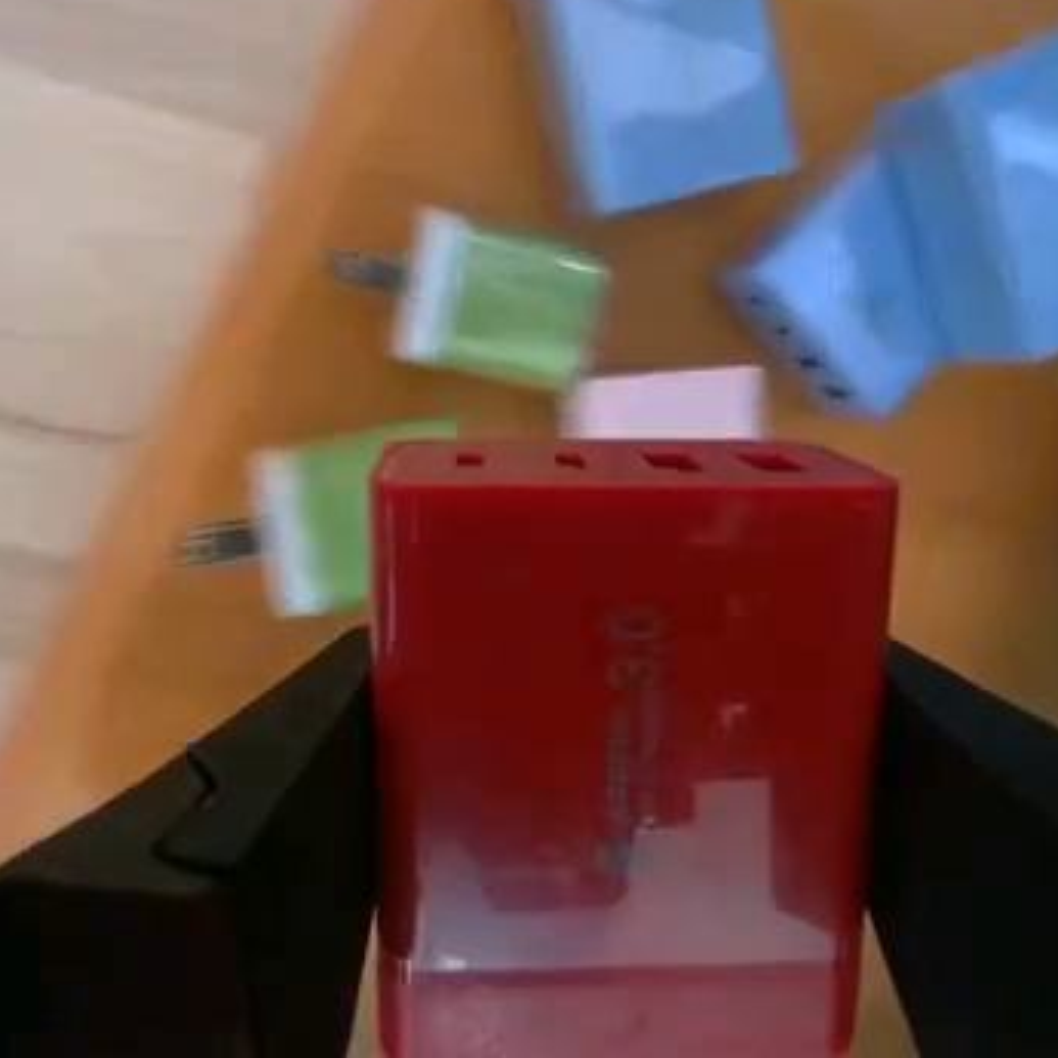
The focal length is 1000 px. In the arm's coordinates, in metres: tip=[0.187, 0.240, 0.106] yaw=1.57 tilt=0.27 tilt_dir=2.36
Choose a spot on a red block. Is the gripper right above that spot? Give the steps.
Red block: pixel (636, 584)
Where the gripper would land: (621, 667)
Gap right in the image ≈ -0.007 m
Gap up in the image ≈ 0.016 m
Image right, in the arm's axes = (cos(yaw), sin(yaw)) = (cos(1.57), sin(1.57)) = (0.001, 1.000)
Image up, in the arm's axes = (-sin(yaw), cos(yaw)) = (-1.000, 0.001)
Move = gap right * image right + gap up * image up = -0.007 * (0.001, 1.000) + 0.016 * (-1.000, 0.001) = (-0.016, -0.007) m
New position = tip + move = (0.187, 0.240) + (-0.016, -0.007) = (0.171, 0.233) m
Distance to move = sqrt((-0.016)^2 + (-0.007)^2) = 0.017 m
Lined up (within 0.02 m)? 0.017 < 0.02, so yes
